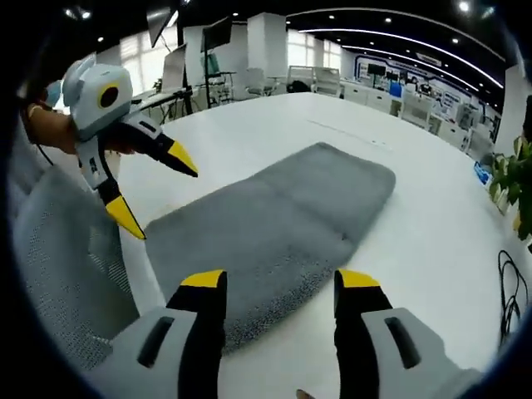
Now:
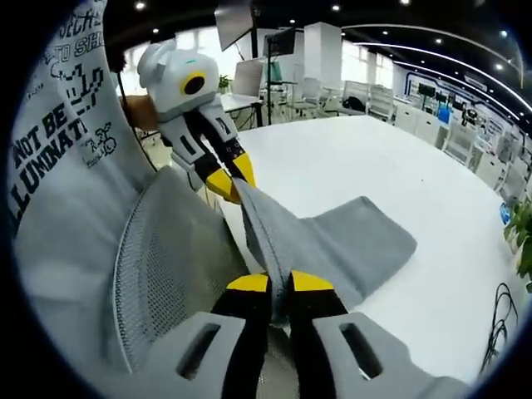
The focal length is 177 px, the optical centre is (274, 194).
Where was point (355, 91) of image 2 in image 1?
[299, 76]
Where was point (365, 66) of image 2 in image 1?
[312, 52]
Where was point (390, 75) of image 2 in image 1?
[338, 59]
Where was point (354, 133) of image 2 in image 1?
[288, 106]
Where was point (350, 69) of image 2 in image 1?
[296, 57]
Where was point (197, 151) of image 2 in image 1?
moved
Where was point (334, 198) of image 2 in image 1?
[245, 171]
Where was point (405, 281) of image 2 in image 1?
hidden
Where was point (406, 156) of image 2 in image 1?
[352, 120]
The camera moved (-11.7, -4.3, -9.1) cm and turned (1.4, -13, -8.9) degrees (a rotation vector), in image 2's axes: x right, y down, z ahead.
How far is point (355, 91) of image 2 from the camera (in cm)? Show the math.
Match in image 1: (299, 76)
Lens distortion: too large to triangulate
Depth ~ 241.9 cm
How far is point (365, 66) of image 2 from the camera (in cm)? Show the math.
Match in image 1: (312, 52)
Lens distortion: too large to triangulate
Depth ~ 414.6 cm
